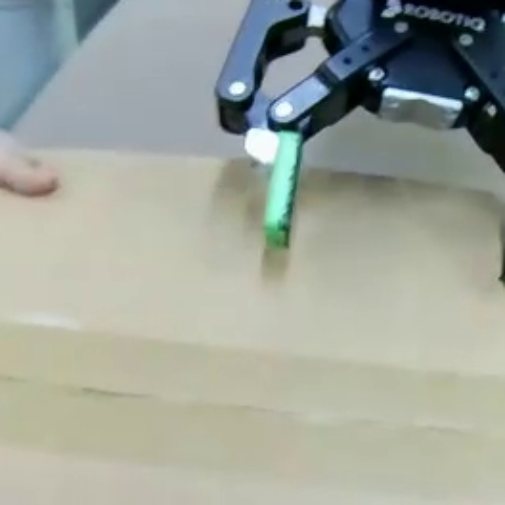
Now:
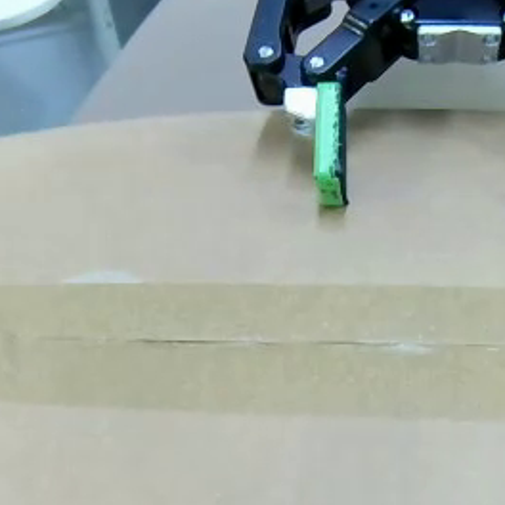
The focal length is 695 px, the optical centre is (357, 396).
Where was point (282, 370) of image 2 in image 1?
[222, 430]
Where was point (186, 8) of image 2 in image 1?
[150, 11]
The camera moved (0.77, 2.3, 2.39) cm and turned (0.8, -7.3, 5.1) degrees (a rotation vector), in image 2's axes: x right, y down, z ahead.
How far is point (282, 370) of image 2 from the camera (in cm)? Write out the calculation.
Match in image 1: (222, 430)
Lens distortion: small
Without the rotation = (222, 430) rotated by (-0.8, 7.3, -5.1) degrees = (316, 447)
Shift in y = 447 - 370 = 77 px
Pixels from centre = 447 - 396 = 51 px
Depth = (focal length * move down - pixels from centre * move ahead) / shift = (695 * 2.3 - 51 * 2.39) / 77 = (1598.5 - 121.89) / 77 = 1476.61 / 77 = 19.2 cm
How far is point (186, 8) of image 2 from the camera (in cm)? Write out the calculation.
Match in image 1: (150, 11)
Lens distortion: too large to triangulate
Estimated depth: about 57.9 cm
